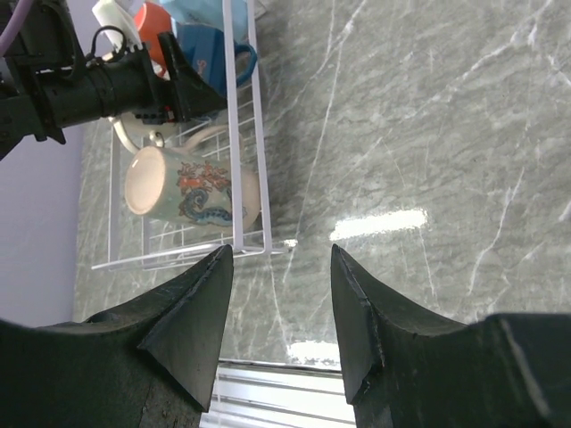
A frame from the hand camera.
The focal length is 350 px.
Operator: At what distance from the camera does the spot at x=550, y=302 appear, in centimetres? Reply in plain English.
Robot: The z-distance from the camera to the spot at x=550, y=302 is 30.8 cm.
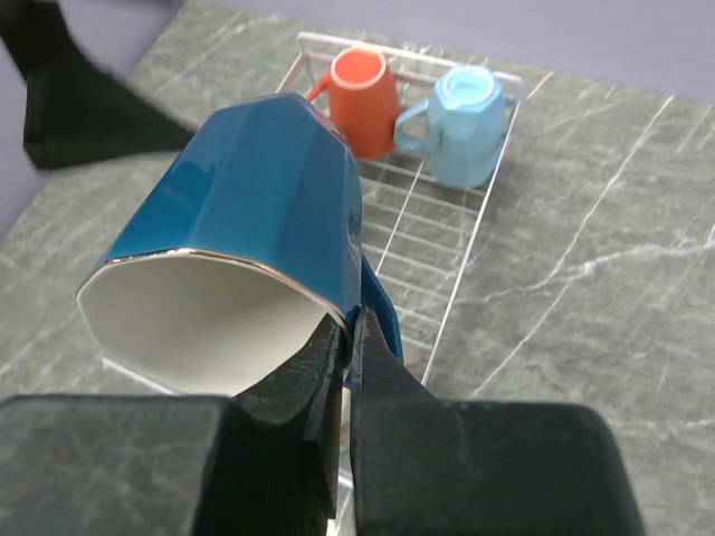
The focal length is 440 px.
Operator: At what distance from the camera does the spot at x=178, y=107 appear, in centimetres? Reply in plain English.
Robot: The z-distance from the camera to the spot at x=178, y=107 is 66.4 cm.
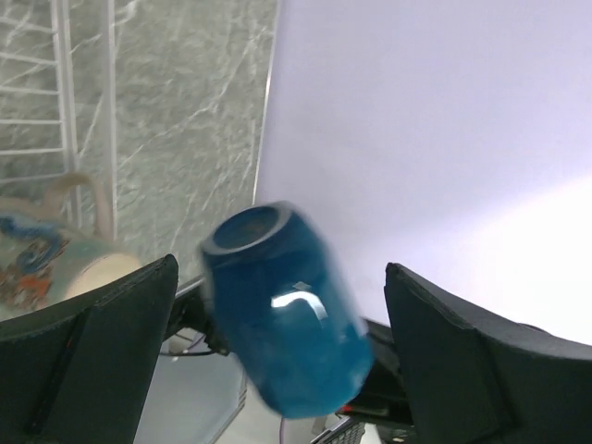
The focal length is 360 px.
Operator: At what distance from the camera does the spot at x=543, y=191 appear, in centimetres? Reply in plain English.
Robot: The z-distance from the camera to the spot at x=543, y=191 is 67.7 cm.
